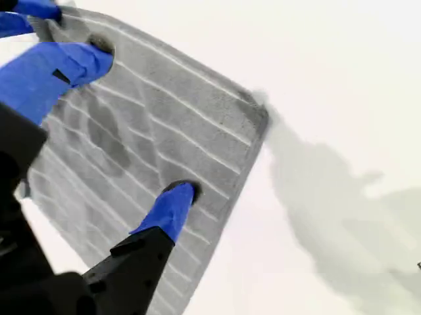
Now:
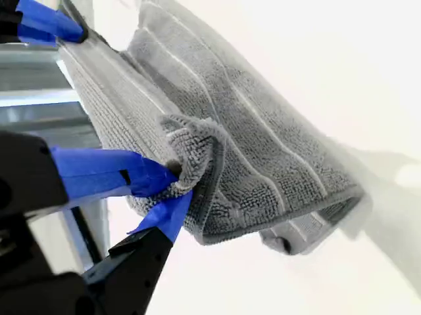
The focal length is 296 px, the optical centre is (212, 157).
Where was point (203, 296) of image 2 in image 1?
out of view
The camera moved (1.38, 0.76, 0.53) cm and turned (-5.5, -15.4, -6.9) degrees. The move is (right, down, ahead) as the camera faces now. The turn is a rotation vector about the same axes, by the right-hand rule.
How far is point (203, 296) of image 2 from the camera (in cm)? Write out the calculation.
In image 1: out of view, so can't triangulate
Depth ≈ 35.4 cm
